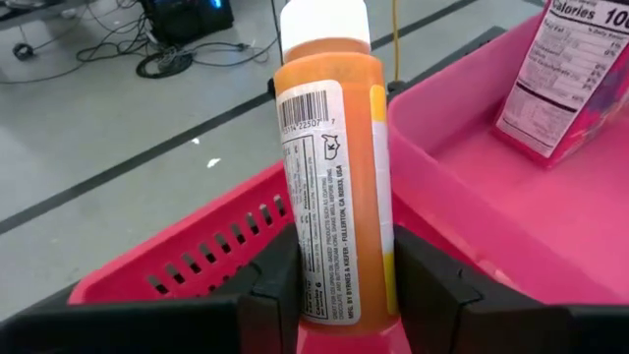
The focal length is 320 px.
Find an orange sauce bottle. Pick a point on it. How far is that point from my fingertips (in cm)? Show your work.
Where the fingertips would meet: at (346, 235), depth ≈ 11.0 cm
Orange sauce bottle: at (329, 167), depth ≈ 8.1 cm
Ahead = object depth - fingertip depth = 8.1 - 11.0 = -2.9 cm
Right of the fingertips ≈ -0.7 cm
Down from the fingertips ≈ -2.2 cm
Total distance = sqrt(ahead^2 + right^2 + down^2) = sqrt((-2.9)^2 + (-0.7)^2 + (-2.2)^2) = 3.7 cm
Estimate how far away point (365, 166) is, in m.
0.08
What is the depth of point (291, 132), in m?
0.09
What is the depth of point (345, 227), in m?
0.08
